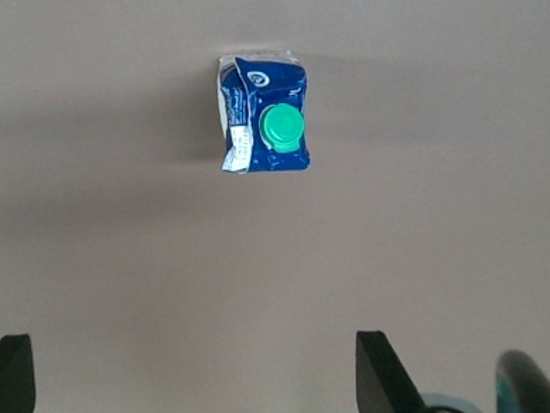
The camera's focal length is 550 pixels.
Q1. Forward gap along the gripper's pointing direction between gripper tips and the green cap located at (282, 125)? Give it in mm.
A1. The forward offset of the green cap located at (282, 125) from the gripper's fingertips along the gripper's axis is 239mm.

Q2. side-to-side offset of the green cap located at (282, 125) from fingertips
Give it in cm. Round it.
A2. The left/right gap between the gripper fingers and the green cap located at (282, 125) measures 5cm right.

